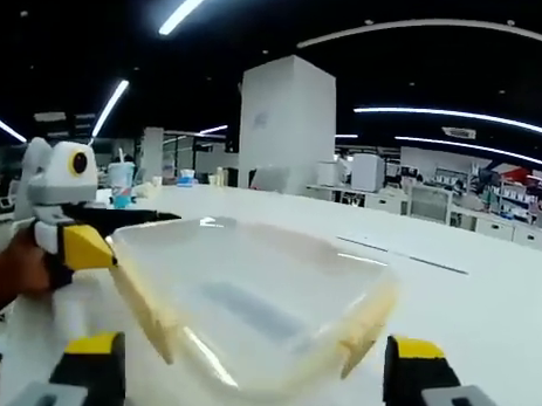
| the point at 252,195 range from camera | 1.30 m. |
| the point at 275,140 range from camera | 3.32 m. |
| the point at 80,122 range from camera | 4.78 m. |
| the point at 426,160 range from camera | 5.58 m. |
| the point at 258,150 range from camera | 3.55 m. |
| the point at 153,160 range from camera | 5.73 m. |
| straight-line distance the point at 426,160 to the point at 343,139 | 2.37 m. |
